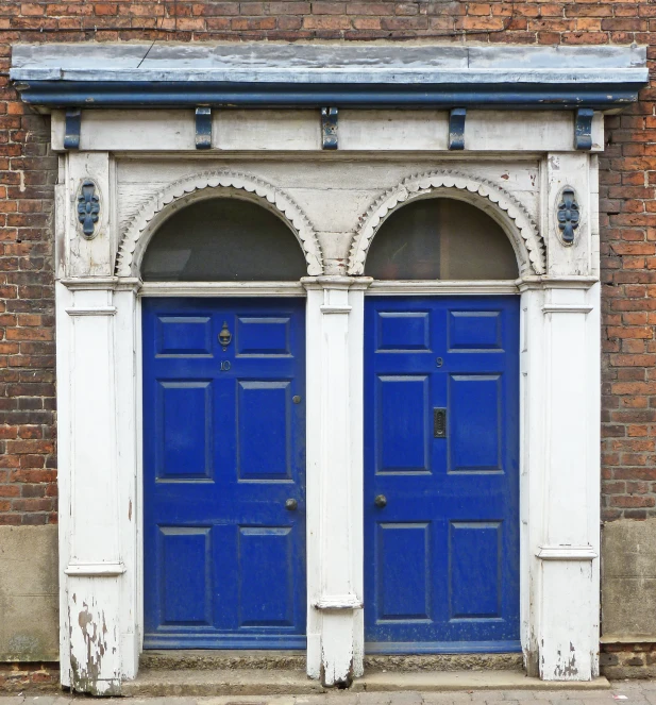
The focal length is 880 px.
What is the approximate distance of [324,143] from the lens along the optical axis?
5.28m

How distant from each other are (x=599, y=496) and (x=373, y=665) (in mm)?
1754

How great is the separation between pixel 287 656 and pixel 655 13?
4613 mm

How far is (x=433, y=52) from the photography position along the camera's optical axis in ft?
17.5

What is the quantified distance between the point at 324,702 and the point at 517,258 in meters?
2.94

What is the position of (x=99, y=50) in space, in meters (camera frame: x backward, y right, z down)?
(-5.29, -1.37, -1.81)

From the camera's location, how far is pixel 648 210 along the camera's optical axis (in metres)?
5.47

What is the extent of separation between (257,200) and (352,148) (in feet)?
2.21

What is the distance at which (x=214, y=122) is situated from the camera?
209 inches

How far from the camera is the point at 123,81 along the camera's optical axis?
201 inches

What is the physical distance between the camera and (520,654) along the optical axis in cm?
555

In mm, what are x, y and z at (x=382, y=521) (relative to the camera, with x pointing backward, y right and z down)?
(-5594, 344, 1071)

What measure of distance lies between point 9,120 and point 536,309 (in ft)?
11.2

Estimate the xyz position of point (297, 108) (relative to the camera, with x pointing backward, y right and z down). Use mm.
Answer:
(-5301, -185, -1462)

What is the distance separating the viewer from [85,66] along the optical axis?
518 centimetres

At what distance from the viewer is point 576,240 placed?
5.37 meters

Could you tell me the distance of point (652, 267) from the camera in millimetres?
5484

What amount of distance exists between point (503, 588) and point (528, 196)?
247cm
